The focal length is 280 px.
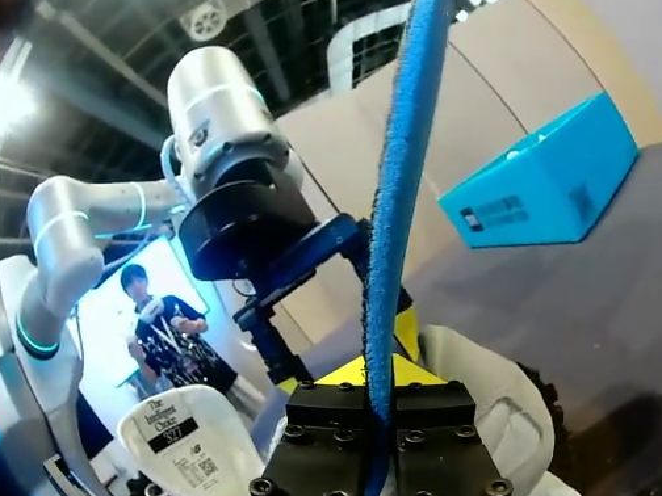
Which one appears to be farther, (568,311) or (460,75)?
(460,75)

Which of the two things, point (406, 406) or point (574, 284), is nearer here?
point (406, 406)

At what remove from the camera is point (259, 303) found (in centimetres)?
21.1

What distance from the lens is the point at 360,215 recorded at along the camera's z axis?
1.640 m

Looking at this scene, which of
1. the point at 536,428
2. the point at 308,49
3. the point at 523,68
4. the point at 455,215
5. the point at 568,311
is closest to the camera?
the point at 536,428

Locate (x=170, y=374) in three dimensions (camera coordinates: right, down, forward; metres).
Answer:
(-0.991, 0.719, 1.316)

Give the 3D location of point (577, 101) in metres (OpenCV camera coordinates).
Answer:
(1.614, -1.057, 1.121)

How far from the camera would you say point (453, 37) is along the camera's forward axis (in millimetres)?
1430

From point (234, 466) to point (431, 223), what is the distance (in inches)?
69.67

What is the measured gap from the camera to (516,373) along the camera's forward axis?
8.4cm

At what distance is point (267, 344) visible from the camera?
8.14 inches

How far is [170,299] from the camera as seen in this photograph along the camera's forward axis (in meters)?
1.563

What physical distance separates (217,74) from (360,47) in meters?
5.979

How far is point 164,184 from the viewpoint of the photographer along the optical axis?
1.819 ft

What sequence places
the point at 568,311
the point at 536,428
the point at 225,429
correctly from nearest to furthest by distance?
the point at 536,428, the point at 225,429, the point at 568,311

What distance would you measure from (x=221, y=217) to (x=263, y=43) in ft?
17.538

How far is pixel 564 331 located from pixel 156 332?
1.806m

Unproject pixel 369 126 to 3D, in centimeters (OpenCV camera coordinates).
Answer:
(24.0, -83.6, 175.9)

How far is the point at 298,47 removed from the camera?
4.265 metres

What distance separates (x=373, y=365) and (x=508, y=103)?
6.803 feet

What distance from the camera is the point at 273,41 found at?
3.890m

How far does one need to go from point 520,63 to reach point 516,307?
1987 millimetres

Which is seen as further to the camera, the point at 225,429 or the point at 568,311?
the point at 568,311
